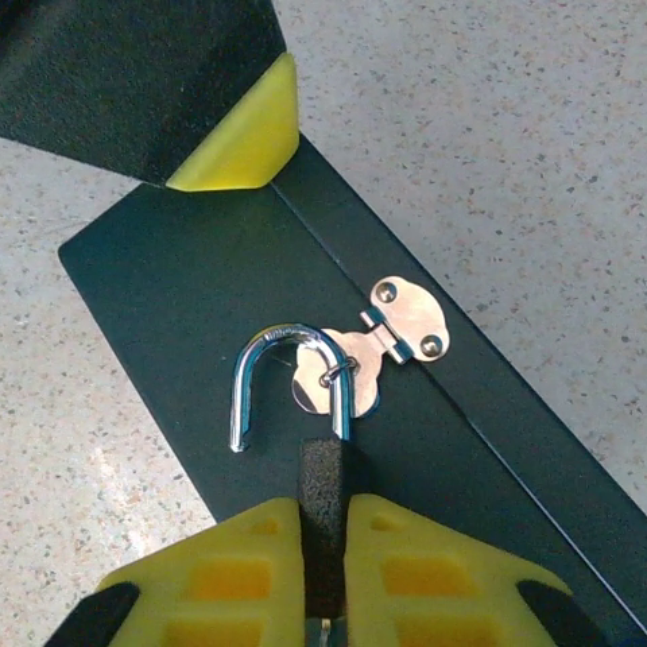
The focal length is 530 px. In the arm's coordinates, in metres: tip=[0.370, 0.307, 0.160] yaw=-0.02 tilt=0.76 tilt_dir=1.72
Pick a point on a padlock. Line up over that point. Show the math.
Padlock: pixel (325, 465)
Where the gripper would land: (325, 524)
Offset right in the picture ≈ 0.001 m
Offset up in the picture ≈ 0.010 m
Picture right, in the arm's axes = (cos(yaw), sin(yaw)) = (cos(-0.02), sin(-0.02)) = (1.000, -0.020)
Picture up, in the arm's axes = (-sin(yaw), cos(yaw)) = (0.020, 1.000)
Move = offset right × picture right + offset up × picture up = 0.001 × (1.000, -0.020) + 0.010 × (0.020, 1.000) = (0.001, 0.010) m
Target = tip + move = (0.370, 0.307) + (0.001, 0.010) = (0.371, 0.317) m
Length of the move = √(0.001² + 0.010²) = 0.010 m
Lined up to begin with (within 0.02 m)? 0.010 < 0.02, so yes
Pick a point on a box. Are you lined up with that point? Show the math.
Box: pixel (194, 270)
Where the gripper would land: (325, 524)
Offset right in the picture ≈ -0.037 m
Offset up in the picture ≈ 0.060 m
Picture right, in the arm's axes = (cos(yaw), sin(yaw)) = (cos(-0.02), sin(-0.02)) = (1.000, -0.020)
Picture up, in the arm's axes = (-sin(yaw), cos(yaw)) = (0.020, 1.000)
Move = offset right × picture right + offset up × picture up = -0.037 × (1.000, -0.020) + 0.060 × (0.020, 1.000) = (-0.036, 0.061) m
Target = tip + move = (0.370, 0.307) + (-0.036, 0.061) = (0.334, 0.368) m
Length of the move = √((-0.036)² + 0.061²) = 0.071 m
Lined up (within 0.02 m)? 0.071 ≥ 0.02, so no
